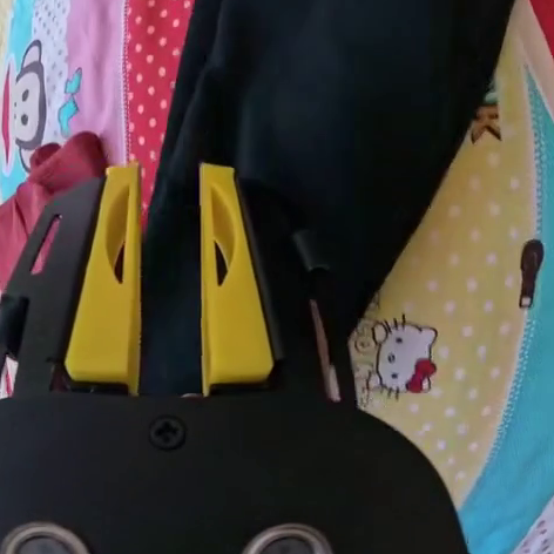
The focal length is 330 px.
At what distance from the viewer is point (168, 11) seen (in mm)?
192

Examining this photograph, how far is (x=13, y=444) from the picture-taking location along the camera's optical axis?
0.042 metres

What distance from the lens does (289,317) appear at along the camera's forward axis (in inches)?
3.14

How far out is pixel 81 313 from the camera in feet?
0.215

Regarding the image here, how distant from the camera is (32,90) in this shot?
285mm

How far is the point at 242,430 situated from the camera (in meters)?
0.056

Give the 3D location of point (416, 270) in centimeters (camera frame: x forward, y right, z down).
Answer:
(18.3, 7.7, 0.0)

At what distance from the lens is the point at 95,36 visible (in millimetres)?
227

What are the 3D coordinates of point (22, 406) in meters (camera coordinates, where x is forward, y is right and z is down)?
(0.046, -0.041, 0.026)

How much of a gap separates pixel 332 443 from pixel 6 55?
593 mm

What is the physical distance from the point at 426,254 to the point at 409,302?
0.028 meters

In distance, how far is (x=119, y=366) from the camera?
0.204 ft

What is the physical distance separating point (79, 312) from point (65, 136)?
1.018 ft

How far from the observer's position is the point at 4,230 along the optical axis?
0.921 ft

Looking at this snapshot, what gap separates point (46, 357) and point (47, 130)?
0.357m

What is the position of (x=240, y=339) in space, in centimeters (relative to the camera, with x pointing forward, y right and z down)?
(7.4, -0.8, 1.4)

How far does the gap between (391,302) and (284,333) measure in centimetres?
13.1

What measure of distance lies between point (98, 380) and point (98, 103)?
28.9cm
